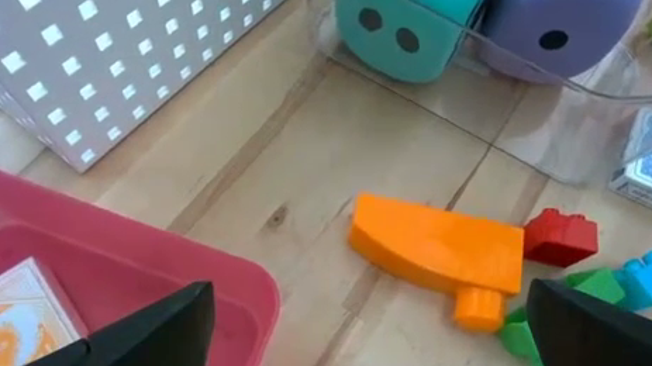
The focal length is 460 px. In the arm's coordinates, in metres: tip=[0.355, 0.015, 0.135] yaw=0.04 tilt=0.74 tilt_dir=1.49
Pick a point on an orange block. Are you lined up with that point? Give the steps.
Orange block: at (434, 242)
Where the gripper would land if lowered straight down: (324, 358)
Error right in the picture ≈ 0.057 m
Error up in the picture ≈ 0.057 m
Picture right, in the arm's axes = (cos(yaw), sin(yaw)) = (cos(0.04), sin(0.04)) = (0.999, 0.040)
Picture up, in the arm's axes = (-sin(yaw), cos(yaw)) = (-0.040, 0.999)
Move = error right · picture right + error up · picture up = 0.057 · (0.999, 0.040) + 0.057 · (-0.040, 0.999) = (0.055, 0.059) m
New position = tip + move = (0.355, 0.015) + (0.055, 0.059) = (0.410, 0.074) m
Length of the move = √(0.055² + 0.059²) = 0.081 m
Lined up (within 0.02 m)? 0.081 ≥ 0.02, so no
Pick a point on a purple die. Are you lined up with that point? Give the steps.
Purple die: at (568, 11)
Where the gripper would land if lowered straight down: (324, 358)
Error right in the picture ≈ 0.144 m
Error up in the picture ≈ 0.196 m
Picture right, in the arm's axes = (cos(yaw), sin(yaw)) = (cos(0.04), sin(0.04)) = (0.999, 0.040)
Picture up, in the arm's axes = (-sin(yaw), cos(yaw)) = (-0.040, 0.999)
Move = error right · picture right + error up · picture up = 0.144 · (0.999, 0.040) + 0.196 · (-0.040, 0.999) = (0.136, 0.202) m
New position = tip + move = (0.355, 0.015) + (0.136, 0.202) = (0.491, 0.217) m
Length of the move = √(0.136² + 0.202²) = 0.244 m
Lined up (within 0.02 m)? 0.244 ≥ 0.02, so no
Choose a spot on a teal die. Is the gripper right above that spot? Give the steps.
Teal die: at (421, 17)
Where the gripper would land if lowered straight down: (324, 358)
Error right in the picture ≈ 0.050 m
Error up in the picture ≈ 0.180 m
Picture right, in the arm's axes = (cos(yaw), sin(yaw)) = (cos(0.04), sin(0.04)) = (0.999, 0.040)
Picture up, in the arm's axes = (-sin(yaw), cos(yaw)) = (-0.040, 0.999)
Move = error right · picture right + error up · picture up = 0.050 · (0.999, 0.040) + 0.180 · (-0.040, 0.999) = (0.043, 0.182) m
New position = tip + move = (0.355, 0.015) + (0.043, 0.182) = (0.398, 0.197) m
Length of the move = √(0.043² + 0.182²) = 0.187 m
Lined up (within 0.02 m)? 0.187 ≥ 0.02, so no
